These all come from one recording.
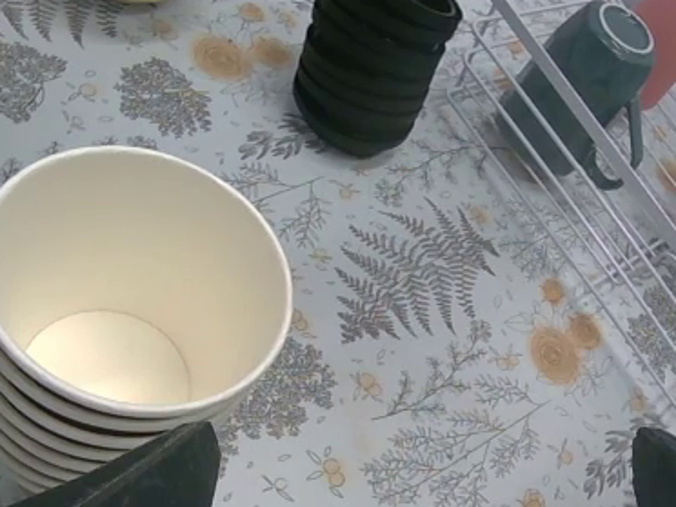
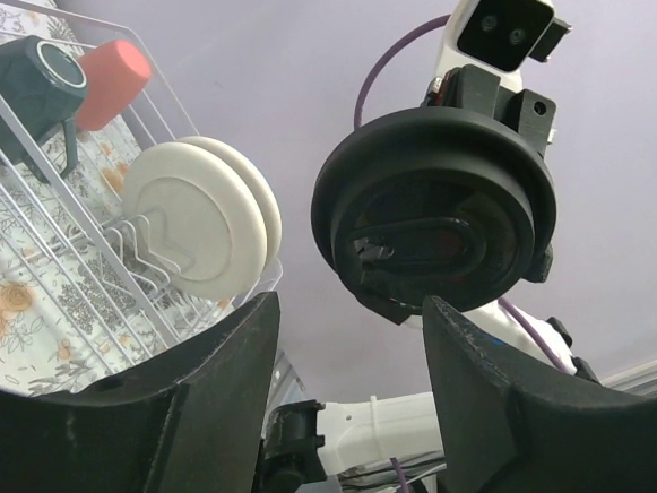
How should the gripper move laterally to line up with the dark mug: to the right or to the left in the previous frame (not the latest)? Right.
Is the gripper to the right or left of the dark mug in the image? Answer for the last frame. Right.
